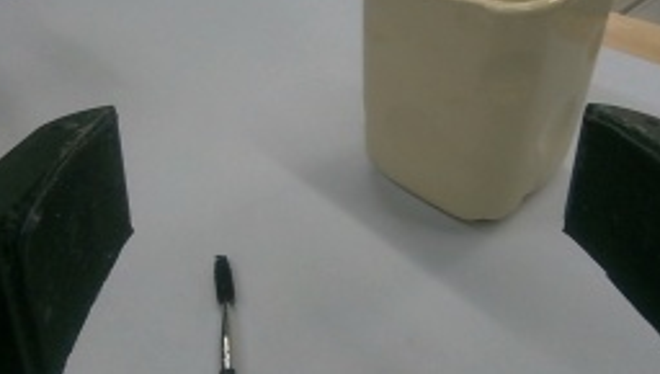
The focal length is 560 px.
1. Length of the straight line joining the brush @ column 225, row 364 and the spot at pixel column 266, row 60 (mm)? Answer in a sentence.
A string stretched from the brush @ column 225, row 364 to the spot at pixel column 266, row 60 would measure 231 mm.
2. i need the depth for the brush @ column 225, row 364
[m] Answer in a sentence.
In camera coordinates, the brush @ column 225, row 364 has a depth of 0.210 m.
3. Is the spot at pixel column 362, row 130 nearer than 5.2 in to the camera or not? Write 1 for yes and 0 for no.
0
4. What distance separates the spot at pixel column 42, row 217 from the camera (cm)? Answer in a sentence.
Measured from the camera, the spot at pixel column 42, row 217 is 7.0 cm away.
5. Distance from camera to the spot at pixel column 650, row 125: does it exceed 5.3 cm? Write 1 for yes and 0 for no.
1
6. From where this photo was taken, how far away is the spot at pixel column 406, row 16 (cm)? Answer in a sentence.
From the lens, the spot at pixel column 406, row 16 is about 21.5 cm away.
